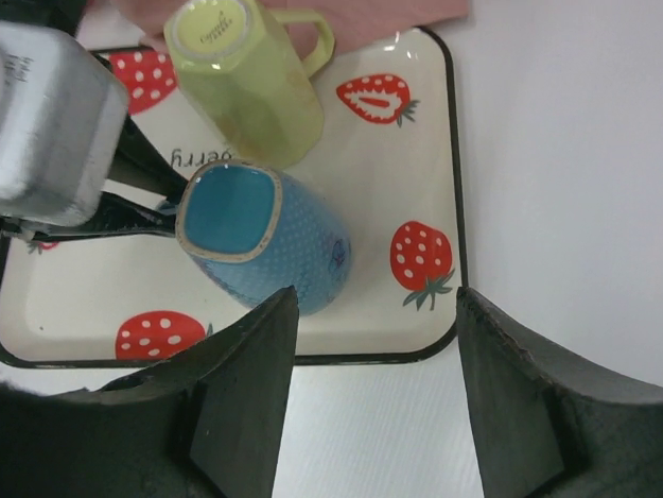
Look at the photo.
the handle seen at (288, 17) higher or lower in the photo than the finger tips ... Higher.
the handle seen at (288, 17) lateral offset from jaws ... 6.0 centimeters left.
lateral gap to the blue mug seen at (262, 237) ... 5.2 centimeters left.
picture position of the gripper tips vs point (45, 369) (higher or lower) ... Higher.
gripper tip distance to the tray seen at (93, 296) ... 29.0 centimeters.
